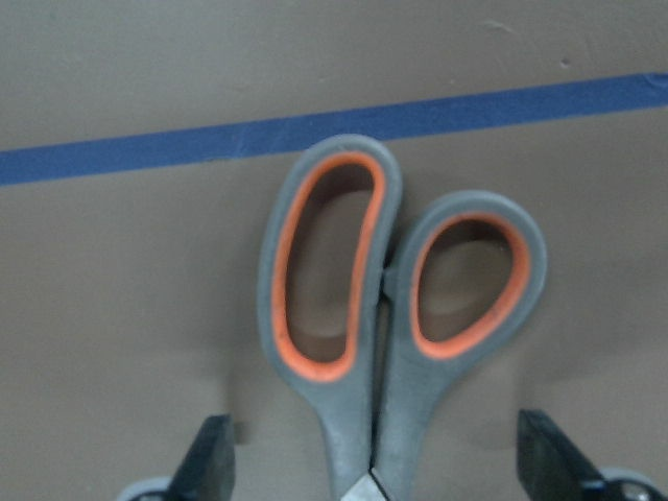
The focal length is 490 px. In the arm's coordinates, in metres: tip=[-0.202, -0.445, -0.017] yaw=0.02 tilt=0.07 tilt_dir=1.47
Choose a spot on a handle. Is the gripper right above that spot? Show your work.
Handle: pixel (335, 386)
Where the gripper would land: (372, 426)
Gap right in the image ≈ -0.012 m
Gap up in the image ≈ 0.020 m
Image right, in the arm's axes = (cos(yaw), sin(yaw)) = (cos(0.02), sin(0.02)) = (1.000, 0.020)
Image up, in the arm's axes = (-sin(yaw), cos(yaw)) = (-0.020, 1.000)
Move = gap right × image right + gap up × image up = -0.012 × (1.000, 0.020) + 0.020 × (-0.020, 1.000) = (-0.012, 0.020) m
New position = tip + move = (-0.202, -0.445) + (-0.012, 0.020) = (-0.214, -0.425) m
Length of the move = √((-0.012)² + 0.020²) = 0.023 m
Lined up (within 0.02 m)? 0.023 ≥ 0.02, so no
